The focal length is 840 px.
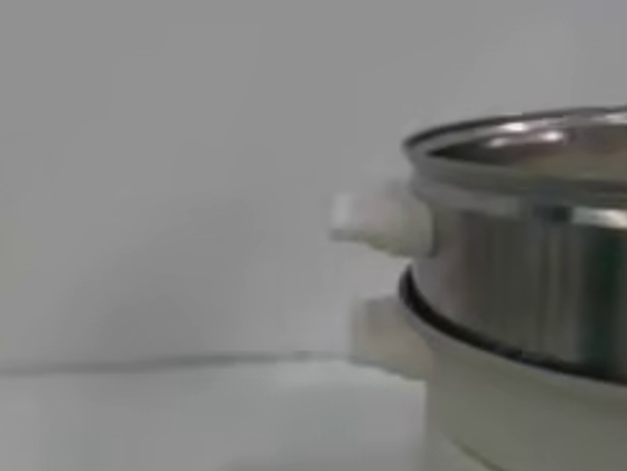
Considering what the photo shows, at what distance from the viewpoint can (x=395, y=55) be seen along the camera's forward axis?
69.1 centimetres

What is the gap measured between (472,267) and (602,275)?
6.2 cm

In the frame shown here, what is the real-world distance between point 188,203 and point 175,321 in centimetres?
10.6

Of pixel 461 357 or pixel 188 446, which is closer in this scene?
pixel 461 357

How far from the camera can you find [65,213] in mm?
718

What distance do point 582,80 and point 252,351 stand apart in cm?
35.3

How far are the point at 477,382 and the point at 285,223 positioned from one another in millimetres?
384

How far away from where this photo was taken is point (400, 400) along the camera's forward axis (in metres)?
0.65

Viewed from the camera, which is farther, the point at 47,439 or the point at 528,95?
the point at 528,95

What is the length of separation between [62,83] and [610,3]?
43.7 centimetres

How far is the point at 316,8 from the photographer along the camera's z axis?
0.69m

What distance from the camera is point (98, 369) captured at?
74.1 cm

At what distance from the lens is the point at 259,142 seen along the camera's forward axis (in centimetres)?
70.6

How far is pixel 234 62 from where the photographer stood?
69.3 centimetres

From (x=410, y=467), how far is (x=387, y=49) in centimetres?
33.2

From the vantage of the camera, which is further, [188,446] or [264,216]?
[264,216]

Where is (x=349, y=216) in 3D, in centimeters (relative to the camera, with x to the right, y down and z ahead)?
(1.6, -0.8, 38.6)

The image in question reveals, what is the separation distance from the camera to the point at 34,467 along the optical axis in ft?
1.85

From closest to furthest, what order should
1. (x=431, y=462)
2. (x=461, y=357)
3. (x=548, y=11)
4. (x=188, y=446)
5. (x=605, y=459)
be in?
(x=605, y=459), (x=461, y=357), (x=431, y=462), (x=188, y=446), (x=548, y=11)

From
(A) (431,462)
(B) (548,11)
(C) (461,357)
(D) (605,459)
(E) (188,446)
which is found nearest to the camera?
(D) (605,459)

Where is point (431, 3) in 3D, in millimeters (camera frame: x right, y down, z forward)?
(90, -177, 684)

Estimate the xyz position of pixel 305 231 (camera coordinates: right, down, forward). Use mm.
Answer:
(-8, -2, 721)

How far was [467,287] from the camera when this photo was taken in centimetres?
35.2
